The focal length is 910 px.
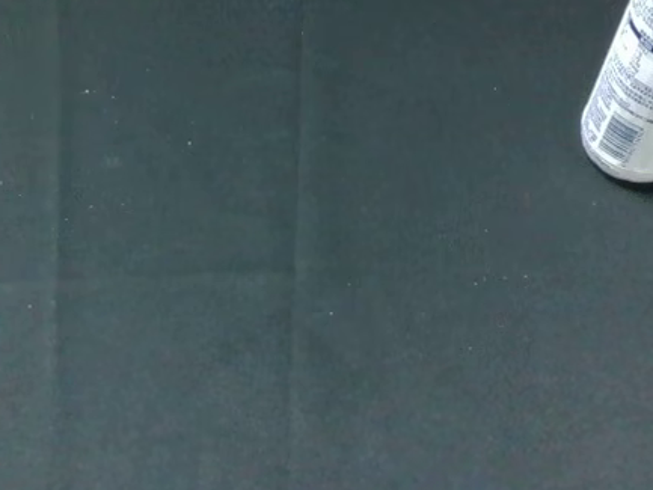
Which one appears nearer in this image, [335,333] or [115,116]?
[335,333]

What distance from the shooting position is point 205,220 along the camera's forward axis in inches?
16.18

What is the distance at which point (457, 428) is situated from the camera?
365mm

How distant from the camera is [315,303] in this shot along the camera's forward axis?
39.1 cm

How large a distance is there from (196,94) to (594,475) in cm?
24.9

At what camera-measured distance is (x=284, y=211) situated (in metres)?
0.414

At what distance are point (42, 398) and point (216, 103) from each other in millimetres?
163

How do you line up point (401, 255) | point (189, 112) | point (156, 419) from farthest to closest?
point (189, 112)
point (401, 255)
point (156, 419)

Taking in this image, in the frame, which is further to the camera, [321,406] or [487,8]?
[487,8]

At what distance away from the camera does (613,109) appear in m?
0.393

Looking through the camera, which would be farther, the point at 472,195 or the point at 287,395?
the point at 472,195

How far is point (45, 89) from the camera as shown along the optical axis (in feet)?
1.466

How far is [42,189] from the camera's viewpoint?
0.418m

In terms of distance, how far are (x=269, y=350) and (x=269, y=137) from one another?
4.30 inches

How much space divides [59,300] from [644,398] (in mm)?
245

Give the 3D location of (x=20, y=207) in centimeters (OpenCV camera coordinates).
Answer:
(-13.9, -1.7, 41.3)

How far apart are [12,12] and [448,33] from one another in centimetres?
22.4

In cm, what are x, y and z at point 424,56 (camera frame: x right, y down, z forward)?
(4.9, -9.4, 46.0)

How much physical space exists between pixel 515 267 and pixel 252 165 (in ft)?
0.421

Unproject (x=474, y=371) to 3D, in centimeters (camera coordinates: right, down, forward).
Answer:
(6.0, 5.2, 37.7)

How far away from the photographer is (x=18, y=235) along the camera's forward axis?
0.406 meters

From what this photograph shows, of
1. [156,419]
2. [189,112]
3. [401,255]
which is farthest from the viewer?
[189,112]

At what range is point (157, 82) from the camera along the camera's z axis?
1.477 feet
